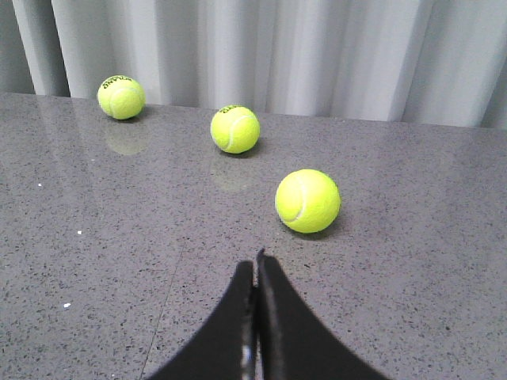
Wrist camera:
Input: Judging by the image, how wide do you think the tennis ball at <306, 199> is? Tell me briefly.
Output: Maybe 6.5cm.
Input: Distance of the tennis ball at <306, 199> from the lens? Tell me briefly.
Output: About 37.8cm from the camera.
